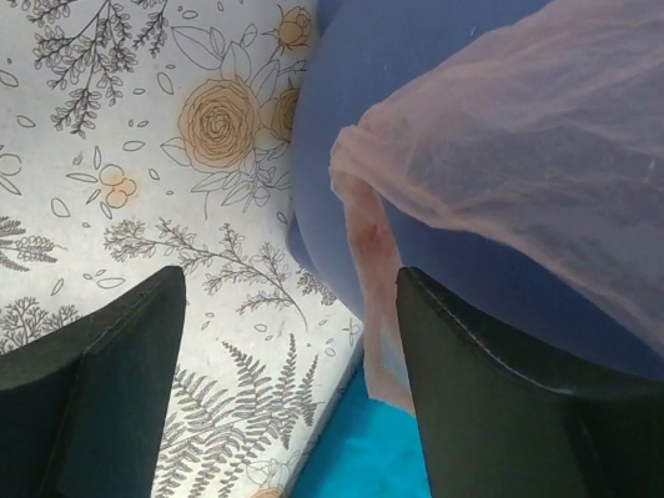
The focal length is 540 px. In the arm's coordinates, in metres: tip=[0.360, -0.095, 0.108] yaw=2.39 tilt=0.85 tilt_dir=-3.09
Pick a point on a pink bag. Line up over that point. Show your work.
Pink bag: at (604, 141)
Going straight down, the gripper lands at: (150, 194)
Gap right in the image ≈ 0.024 m
Gap up in the image ≈ 0.044 m
Image right, in the arm's axes = (cos(yaw), sin(yaw)) = (cos(2.39), sin(2.39)) = (-0.731, 0.683)
Image up, in the arm's axes = (-sin(yaw), cos(yaw)) = (-0.683, -0.731)
Move = gap right · image right + gap up · image up = 0.024 · (-0.731, 0.683) + 0.044 · (-0.683, -0.731) = (-0.048, -0.016) m
New position = tip + move = (0.360, -0.095) + (-0.048, -0.016) = (0.312, -0.111) m
Length of the move = √((-0.048)² + (-0.016)²) = 0.051 m
Lined up before the move (within 0.02 m)? 0.051 ≥ 0.02, so no
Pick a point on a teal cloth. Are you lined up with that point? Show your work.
Teal cloth: at (366, 459)
Going straight down, the gripper lands at: (150, 194)
Gap right in the image ≈ 0.118 m
Gap up in the image ≈ -0.189 m
Image right, in the arm's axes = (cos(yaw), sin(yaw)) = (cos(2.39), sin(2.39)) = (-0.731, 0.683)
Image up, in the arm's axes = (-sin(yaw), cos(yaw)) = (-0.683, -0.731)
Move = gap right · image right + gap up · image up = 0.118 · (-0.731, 0.683) + (-0.189) · (-0.683, -0.731) = (0.043, 0.219) m
New position = tip + move = (0.360, -0.095) + (0.043, 0.219) = (0.403, 0.124) m
Length of the move = √(0.043² + 0.219²) = 0.223 m
Lined up (within 0.02 m)? 0.223 ≥ 0.02, so no
